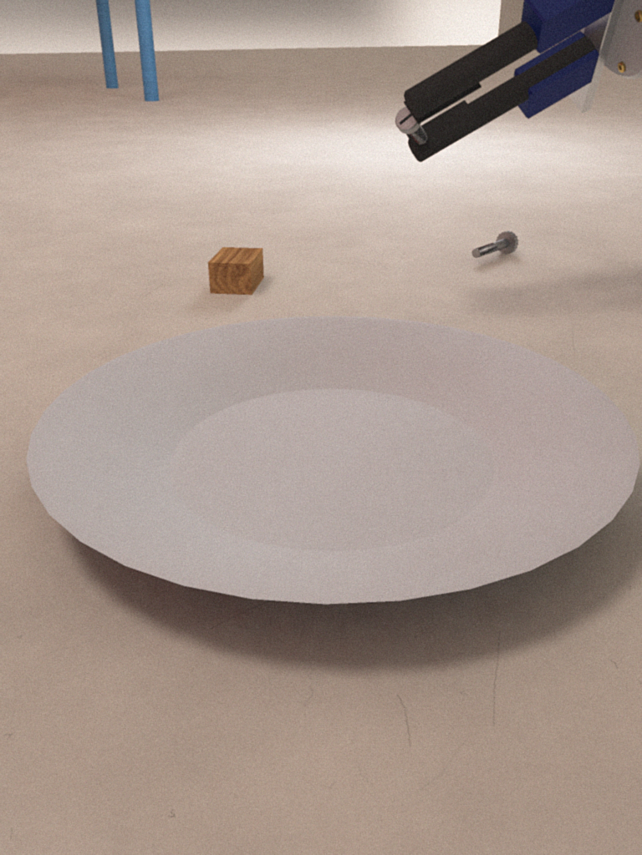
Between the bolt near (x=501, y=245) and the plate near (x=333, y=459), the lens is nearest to the plate.
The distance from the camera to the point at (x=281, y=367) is 31.6 cm.
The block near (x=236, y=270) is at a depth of 42.5 cm.
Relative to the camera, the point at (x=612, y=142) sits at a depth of 96.4 cm.
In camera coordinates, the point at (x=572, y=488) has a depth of 22.3 cm.
